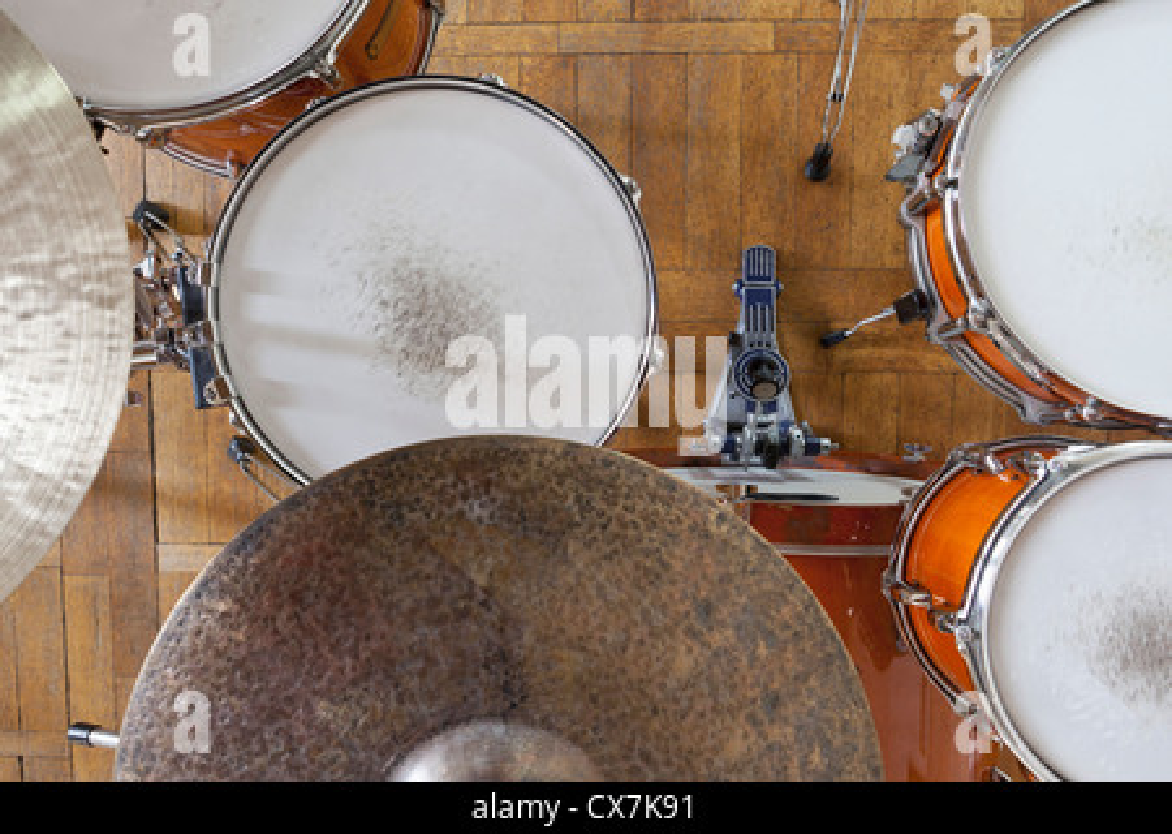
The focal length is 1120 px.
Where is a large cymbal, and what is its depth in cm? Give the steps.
Location: (496, 637)
Edges: (162, 637), (839, 642)
Apparent size = √((839 − 162)² + (642 − 637)²) = 677 px
True size ≈ 40.7 cm
Depth = focal length × true size ÷ apparent size = 1120 × 40.7 ÷ 677 = 67.3 cm
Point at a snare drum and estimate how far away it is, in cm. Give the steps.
Location: (428, 280)
Edges: (209, 311), (647, 248)
Apparent size = √((647 − 209)² + (311 − 248)²) = 443 px
True size ≈ 36.5 cm
Depth = focal length × true size ÷ apparent size = 1120 × 36.5 ÷ 443 = 92.3 cm
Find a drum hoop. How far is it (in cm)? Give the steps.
Location: (376, 92)
Edges: (209, 254), (636, 217)
Apparent size = √((636 − 209)² + (254 − 217)²) = 429 px
True size ≈ 35.3 cm
Depth = focal length × true size ÷ apparent size = 1120 × 35.3 ÷ 429 = 92.2 cm
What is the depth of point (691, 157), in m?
1.263
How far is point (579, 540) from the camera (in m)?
0.675
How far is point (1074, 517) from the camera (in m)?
0.887
